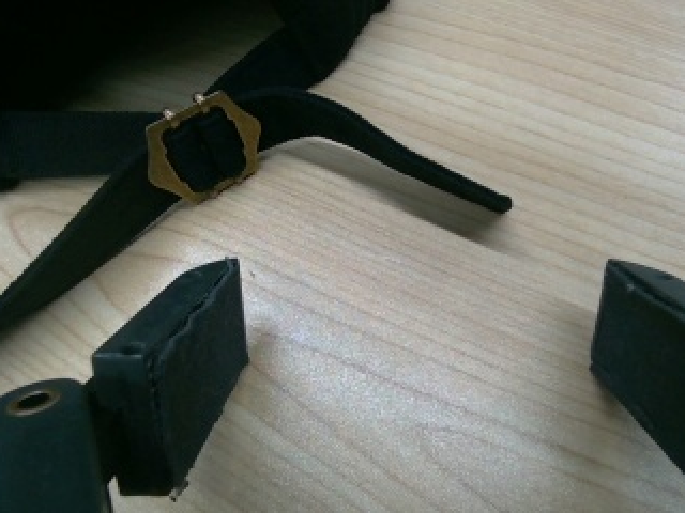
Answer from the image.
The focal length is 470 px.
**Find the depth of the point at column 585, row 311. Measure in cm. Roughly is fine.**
~10 cm

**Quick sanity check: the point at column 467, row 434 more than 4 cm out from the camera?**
Yes

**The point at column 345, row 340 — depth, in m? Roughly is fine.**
~0.10 m

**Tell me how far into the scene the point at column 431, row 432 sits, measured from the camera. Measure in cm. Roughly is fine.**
~9 cm

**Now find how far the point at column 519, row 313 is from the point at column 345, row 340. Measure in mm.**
~40 mm

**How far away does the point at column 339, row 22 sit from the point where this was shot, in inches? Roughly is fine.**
~6 in

